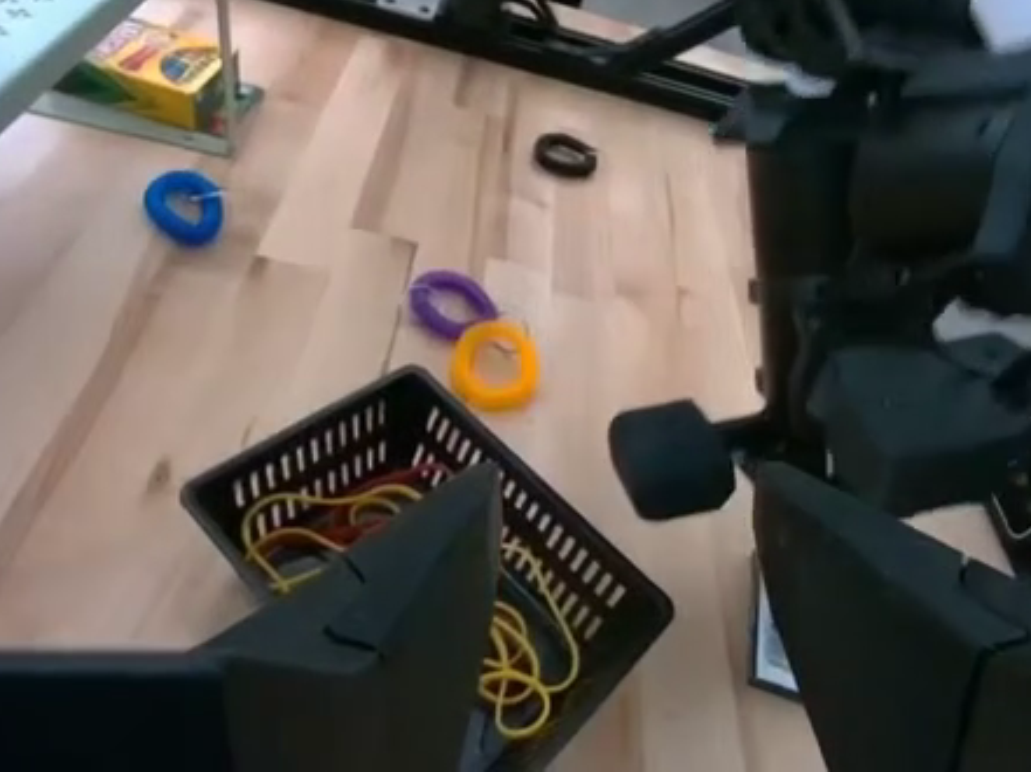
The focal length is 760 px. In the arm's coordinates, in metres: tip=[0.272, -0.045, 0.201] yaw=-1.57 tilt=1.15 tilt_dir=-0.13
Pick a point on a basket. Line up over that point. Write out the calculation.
Basket: pixel (557, 555)
Going straight down, the gripper lands: below the image
Gap right in the image ≈ 0.038 m
Gap up in the image ≈ 0.102 m
Image right, in the arm's axes = (cos(yaw), sin(yaw)) = (cos(-1.57), sin(-1.57)) = (0.001, -1.000)
Image up, in the arm's axes = (-sin(yaw), cos(yaw)) = (1.000, 0.001)
Move = gap right × image right + gap up × image up = 0.038 × (0.001, -1.000) + 0.102 × (1.000, 0.001) = (0.102, -0.038) m
New position = tip + move = (0.272, -0.045) + (0.102, -0.038) = (0.374, -0.083) m
Length of the move = √(0.102² + (-0.038)²) = 0.109 m
Lined up before the move (within 0.02 m)? 0.109 ≥ 0.02, so no
